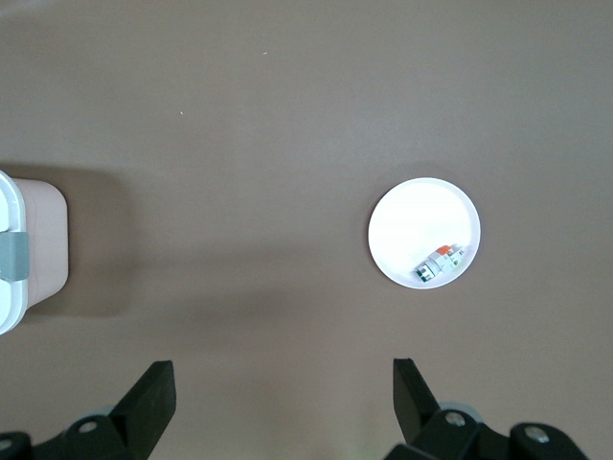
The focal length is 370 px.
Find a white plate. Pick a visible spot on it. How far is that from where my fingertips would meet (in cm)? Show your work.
Where the fingertips would meet: at (284, 366), depth ~ 16.4 cm
White plate: at (424, 215), depth ~ 61.6 cm
Ahead = object depth - fingertip depth = 61.6 - 16.4 = 45.2 cm
Right of the fingertips ~ 20.4 cm
Down from the fingertips ~ -8.7 cm
Straight-line distance = sqrt(ahead**2 + right**2 + down**2) = sqrt(45.2**2 + 20.4**2 + (-8.7)**2) = 50.3 cm
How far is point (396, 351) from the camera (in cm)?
65.0
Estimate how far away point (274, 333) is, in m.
0.649
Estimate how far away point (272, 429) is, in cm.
67.3
